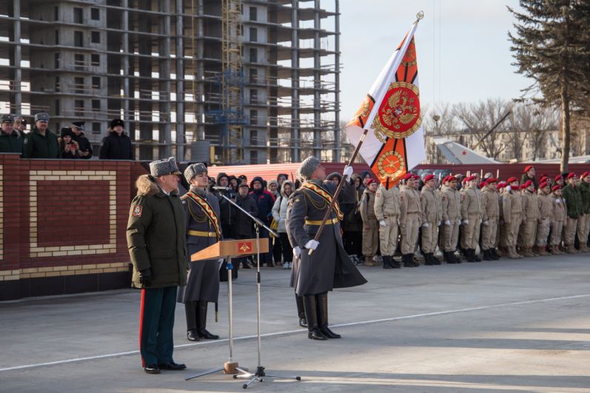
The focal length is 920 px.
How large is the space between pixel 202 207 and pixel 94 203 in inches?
222

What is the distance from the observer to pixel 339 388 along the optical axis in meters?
7.82

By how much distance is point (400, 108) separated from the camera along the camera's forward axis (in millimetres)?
12555

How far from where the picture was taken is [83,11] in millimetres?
79375

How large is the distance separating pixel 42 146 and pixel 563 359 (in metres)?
9.89

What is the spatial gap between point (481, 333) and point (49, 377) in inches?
196

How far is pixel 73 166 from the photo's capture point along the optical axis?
15.7 meters

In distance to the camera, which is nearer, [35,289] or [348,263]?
[348,263]

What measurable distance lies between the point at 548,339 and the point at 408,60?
447cm

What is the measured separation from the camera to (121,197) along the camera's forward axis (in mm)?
16328

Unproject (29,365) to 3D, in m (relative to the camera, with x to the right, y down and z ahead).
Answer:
(-2.61, 1.66, 9.09)

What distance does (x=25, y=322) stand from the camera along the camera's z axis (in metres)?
12.2

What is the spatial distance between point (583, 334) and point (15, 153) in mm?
9159

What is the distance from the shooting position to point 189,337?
1055cm

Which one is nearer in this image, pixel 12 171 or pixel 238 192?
pixel 12 171

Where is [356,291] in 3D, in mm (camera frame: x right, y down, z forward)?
(1007, 1566, 15148)

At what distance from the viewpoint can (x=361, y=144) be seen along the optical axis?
11297 mm

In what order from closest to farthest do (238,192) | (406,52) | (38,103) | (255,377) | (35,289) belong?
(255,377) → (406,52) → (35,289) → (238,192) → (38,103)

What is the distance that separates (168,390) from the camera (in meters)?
7.93

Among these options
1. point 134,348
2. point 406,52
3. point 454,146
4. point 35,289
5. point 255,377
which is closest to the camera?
point 255,377

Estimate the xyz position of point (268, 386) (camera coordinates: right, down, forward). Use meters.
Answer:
(-0.23, 1.64, 7.98)

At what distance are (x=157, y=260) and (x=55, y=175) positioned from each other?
7.32m

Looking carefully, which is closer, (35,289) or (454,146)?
(35,289)
